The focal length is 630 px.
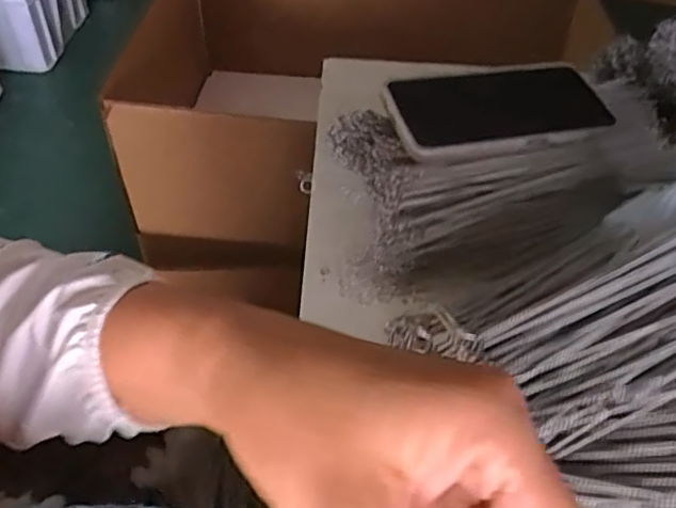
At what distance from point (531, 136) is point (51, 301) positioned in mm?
326

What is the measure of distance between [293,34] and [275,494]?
3.175 ft

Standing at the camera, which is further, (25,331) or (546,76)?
(546,76)

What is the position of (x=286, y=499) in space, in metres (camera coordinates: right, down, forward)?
(-0.013, 0.064, 0.164)

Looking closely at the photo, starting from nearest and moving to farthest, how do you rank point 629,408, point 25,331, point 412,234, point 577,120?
point 25,331
point 629,408
point 412,234
point 577,120

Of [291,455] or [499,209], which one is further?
[499,209]

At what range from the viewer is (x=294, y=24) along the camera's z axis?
102.0cm

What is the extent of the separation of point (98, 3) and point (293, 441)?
2.38m

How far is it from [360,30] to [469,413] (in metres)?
0.94

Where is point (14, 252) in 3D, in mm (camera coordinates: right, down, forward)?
(-141, -1, 274)

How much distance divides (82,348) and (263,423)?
0.295 feet

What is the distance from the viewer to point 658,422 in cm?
27.6

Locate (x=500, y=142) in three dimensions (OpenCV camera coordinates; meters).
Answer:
(0.109, -0.075, 0.421)

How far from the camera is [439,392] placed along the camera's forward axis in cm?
16.0

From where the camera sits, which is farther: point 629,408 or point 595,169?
point 595,169

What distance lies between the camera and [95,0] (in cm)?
218.3

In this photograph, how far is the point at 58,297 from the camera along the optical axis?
0.759 feet

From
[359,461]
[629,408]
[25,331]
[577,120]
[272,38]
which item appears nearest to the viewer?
[359,461]

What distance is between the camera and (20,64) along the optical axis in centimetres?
188.4

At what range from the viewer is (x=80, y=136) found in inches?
77.26

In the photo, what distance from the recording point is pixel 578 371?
0.965 ft

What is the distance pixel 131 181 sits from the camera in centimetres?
71.2

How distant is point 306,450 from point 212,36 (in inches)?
40.42
